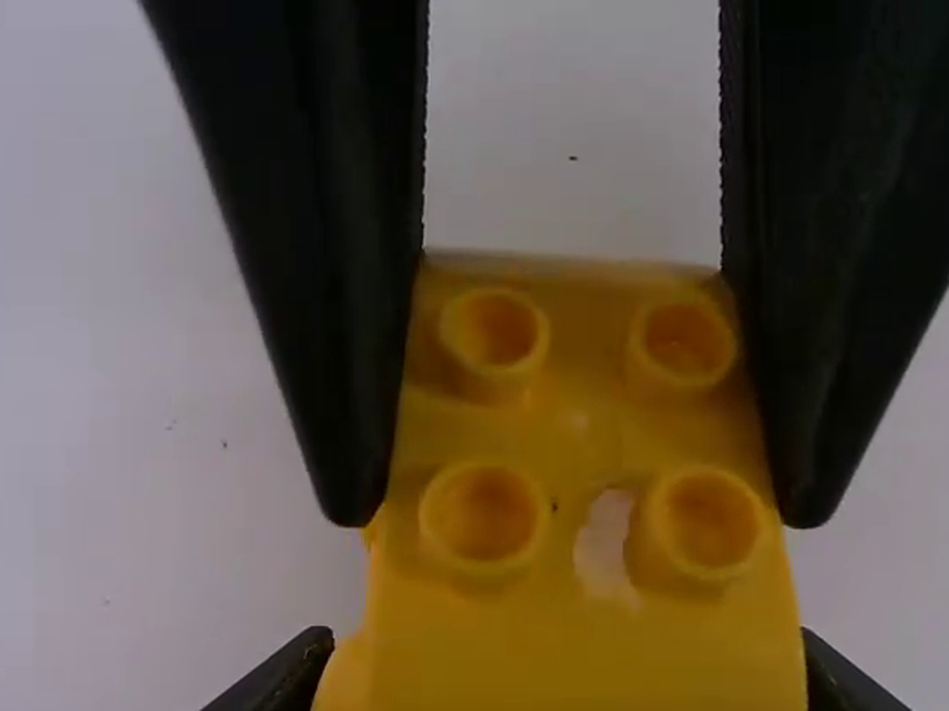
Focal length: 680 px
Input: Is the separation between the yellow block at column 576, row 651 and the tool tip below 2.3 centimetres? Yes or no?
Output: no
